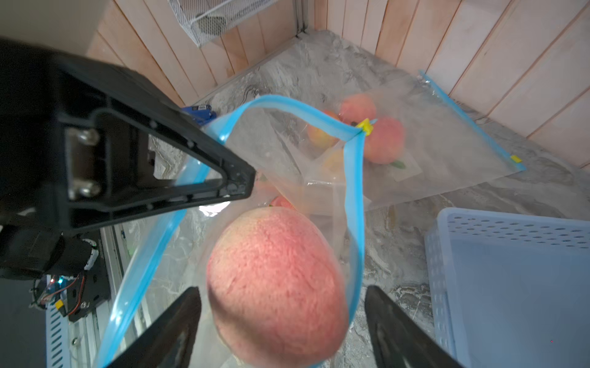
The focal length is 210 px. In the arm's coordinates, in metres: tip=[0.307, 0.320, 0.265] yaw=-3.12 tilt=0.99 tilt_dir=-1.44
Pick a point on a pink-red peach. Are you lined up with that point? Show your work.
Pink-red peach: at (274, 286)
Spot straight below the gripper: (284, 298)
Gap right in the picture ≈ -0.001 m
Gap up in the picture ≈ 0.004 m
Picture right, in the arm's axes = (cos(yaw), sin(yaw)) = (cos(-3.12), sin(-3.12)) = (-1.000, -0.022)
Picture up, in the arm's axes = (-sin(yaw), cos(yaw)) = (0.022, -1.000)
Move = gap right * picture right + gap up * picture up = -0.001 * (-1.000, -0.022) + 0.004 * (0.022, -1.000) = (0.001, -0.004) m
New position = tip + move = (0.307, 0.320) + (0.001, -0.004) = (0.308, 0.316) m
Length of the move = sqrt(0.001^2 + (-0.004)^2) = 0.004 m
Lined up (within 0.02 m)? 0.004 < 0.02, so yes
